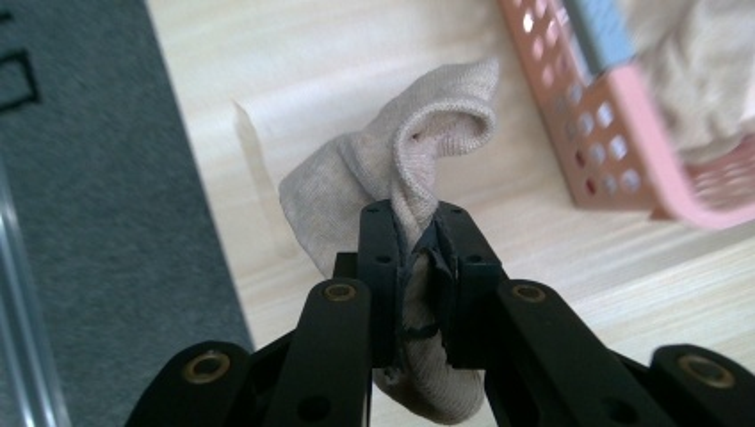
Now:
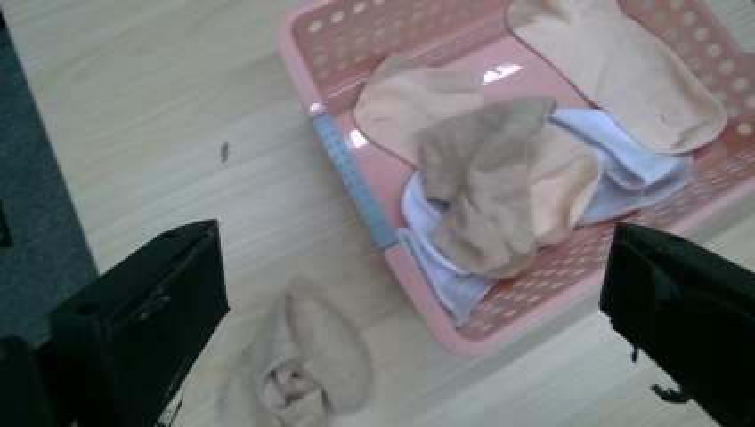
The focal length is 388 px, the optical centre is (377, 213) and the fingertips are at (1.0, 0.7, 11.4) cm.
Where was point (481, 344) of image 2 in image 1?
[724, 217]
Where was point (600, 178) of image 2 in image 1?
out of view
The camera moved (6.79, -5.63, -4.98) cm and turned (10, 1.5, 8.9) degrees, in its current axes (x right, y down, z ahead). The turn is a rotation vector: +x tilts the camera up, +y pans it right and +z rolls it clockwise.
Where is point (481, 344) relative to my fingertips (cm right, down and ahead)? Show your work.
Same point in image 1: (724, 217)
Lens distortion: small
With the camera's turn undone = (724, 217) rotated by (-10, -1.5, -8.9) degrees = (710, 232)
Disparity in x = 710 − 481 = 229 px
Pixels from centre = 710 − 377 = 333 px
Depth = (focal length × move right − pixels from centre × move ahead) / disparity = (388 × 6.79 − 333 × (-4.98)) / 229 = (2634.52 − (-1658.34)) / 229 = 4292.86 / 229 = 18.7 cm
Right of the camera = (x − centre x) × depth / focal length = (481 − 377) × 18.7 / 388 = 5.0 cm
Down from the camera = (y − centre y) × depth / focal length = (344 − 213) × 18.7 / 388 = 6.3 cm
From the fingertips = (right, down, depth) − fingertips = (5.0, 6.3, 18.7) − (1.0, 0.7, 11.4) = (4.0, 5.6, 7.3) cm
Between the fingers? no
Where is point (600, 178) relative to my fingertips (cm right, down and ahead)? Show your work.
Same point in image 1: out of view, so can't triangulate
Depth ≈ 27.7 cm
Right of the camera ≈ 16.1 cm
Down from the camera ≈ -2.5 cm
From the fingertips = (right, down, depth) − fingertips = (16.1, -2.5, 27.7) − (1.0, 0.7, 11.4) = (15.1, -3.2, 16.3) cm
Between the fingers? no
